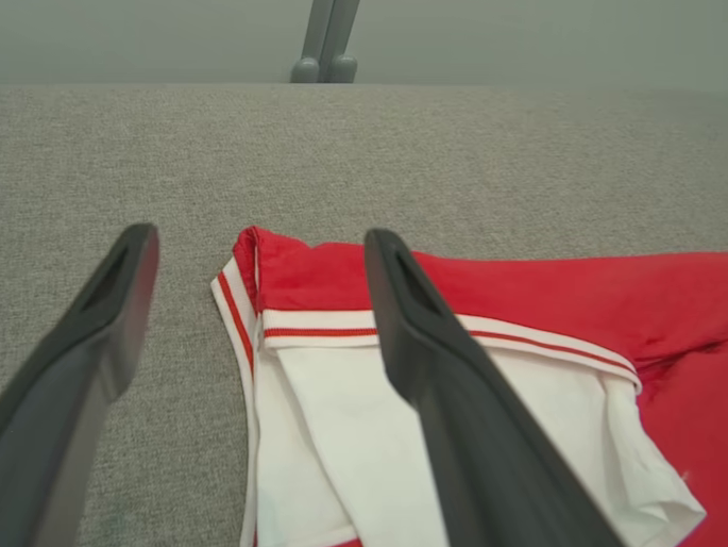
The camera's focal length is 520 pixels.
Input: How far is the spot at (325, 271) from where the picture was taken? (in inches)
Output: 9 inches
Input: How far is the spot at (637, 525) located from the spot at (7, 449)? (in inches)
Output: 8 inches
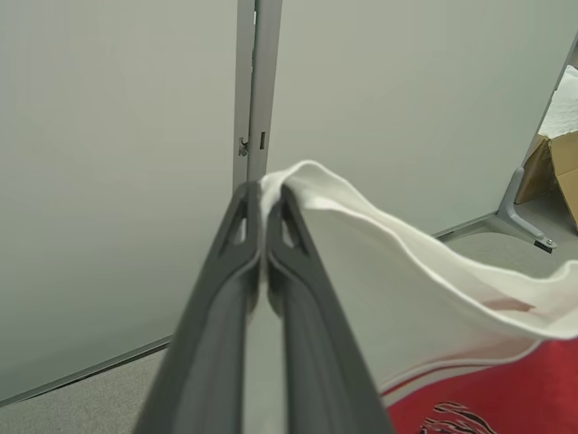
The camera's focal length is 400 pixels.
Input: How far is the spot at (390, 71) from where the picture was taken? (in inches)
Output: 25 inches
Input: How far is the spot at (5, 313) located from the spot at (151, 284)? (in inches)
Output: 8 inches
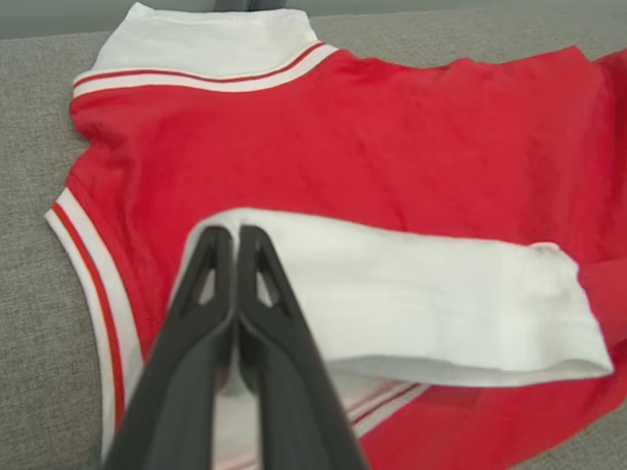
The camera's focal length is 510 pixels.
Input: How far is the spot at (229, 131) from where the picture was taken? (in inches)
Output: 9 inches
Input: How far is the spot at (229, 131) located from the spot at (437, 159)? (in inches)
Output: 4 inches
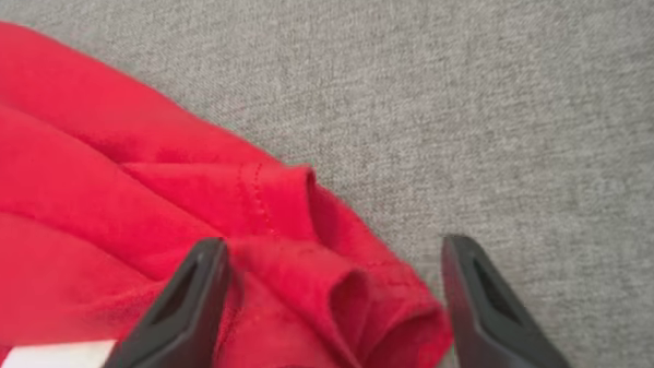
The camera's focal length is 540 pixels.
Input: How far is the spot at (412, 47) from where the picture was taken? (in inches)
Output: 6 inches
Input: How far is the spot at (119, 292) located from the spot at (412, 47)? (in inches)
Output: 4 inches
